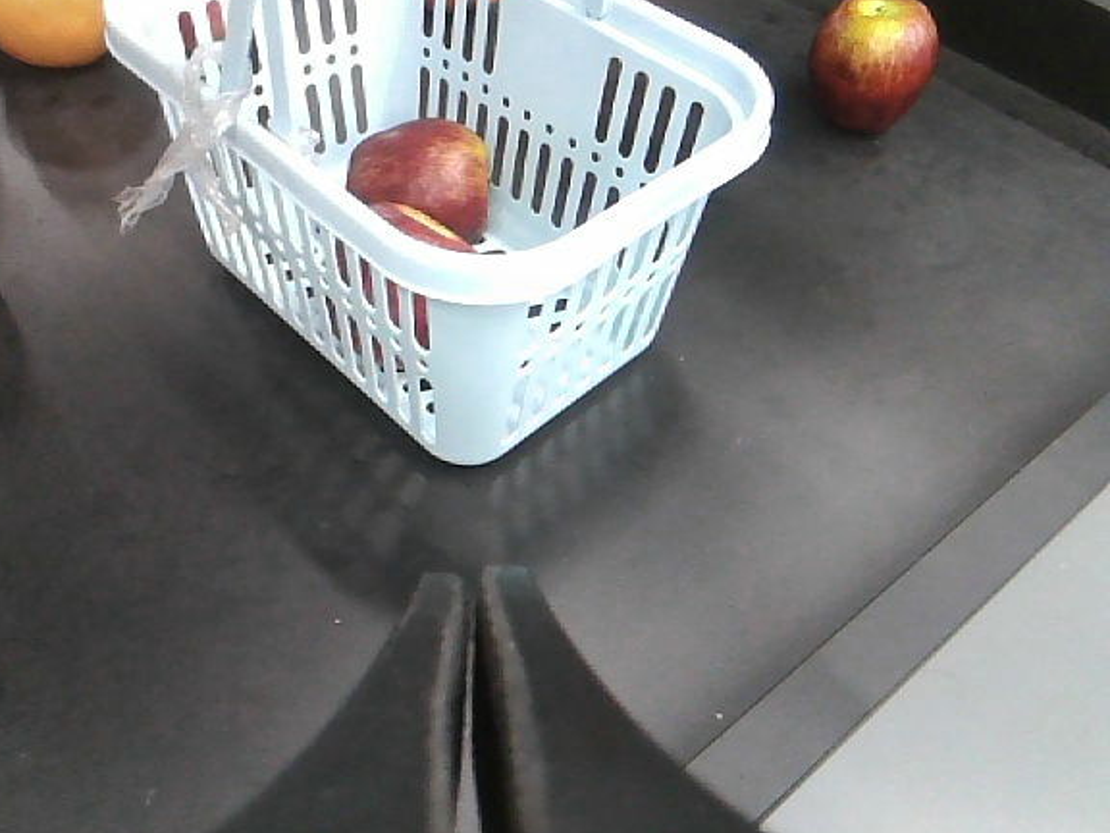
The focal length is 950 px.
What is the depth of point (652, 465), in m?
0.455
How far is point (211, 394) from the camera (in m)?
0.473
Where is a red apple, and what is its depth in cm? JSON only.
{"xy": [426, 166], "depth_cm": 49.7}
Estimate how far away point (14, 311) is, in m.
0.505
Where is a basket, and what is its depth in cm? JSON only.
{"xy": [615, 110], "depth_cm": 45.9}
